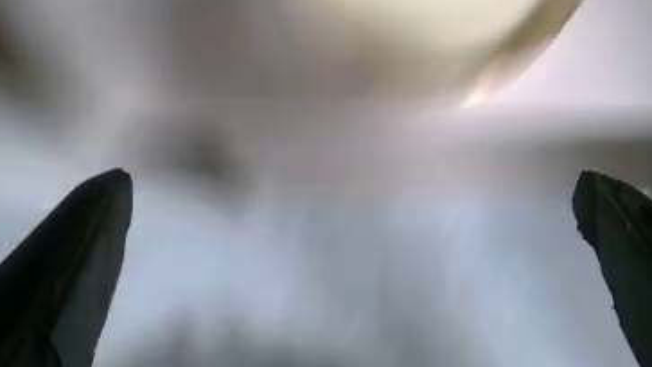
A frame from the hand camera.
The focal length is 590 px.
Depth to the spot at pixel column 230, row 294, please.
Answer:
28.9 inches.
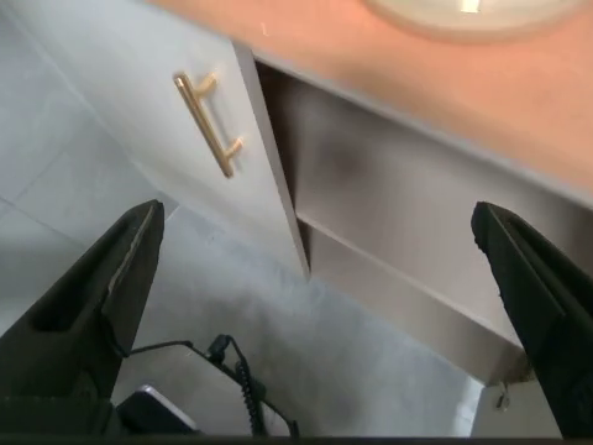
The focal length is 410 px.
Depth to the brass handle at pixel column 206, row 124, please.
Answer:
13.8 inches.
